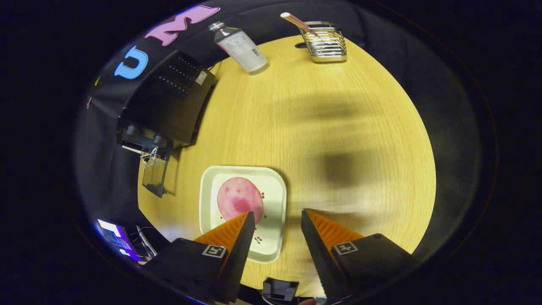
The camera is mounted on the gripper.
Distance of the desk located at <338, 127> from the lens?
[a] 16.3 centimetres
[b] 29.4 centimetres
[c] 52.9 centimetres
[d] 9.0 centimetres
a
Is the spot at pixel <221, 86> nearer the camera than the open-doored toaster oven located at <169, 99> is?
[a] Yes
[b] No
b
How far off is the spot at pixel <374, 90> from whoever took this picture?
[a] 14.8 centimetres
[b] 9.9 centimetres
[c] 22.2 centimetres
a
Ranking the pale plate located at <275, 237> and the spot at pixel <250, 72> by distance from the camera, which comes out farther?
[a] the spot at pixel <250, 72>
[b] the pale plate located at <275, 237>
a
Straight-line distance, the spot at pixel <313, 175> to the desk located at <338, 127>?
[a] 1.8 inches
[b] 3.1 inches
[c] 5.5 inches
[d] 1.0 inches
b
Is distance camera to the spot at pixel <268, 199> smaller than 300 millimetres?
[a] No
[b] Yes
b
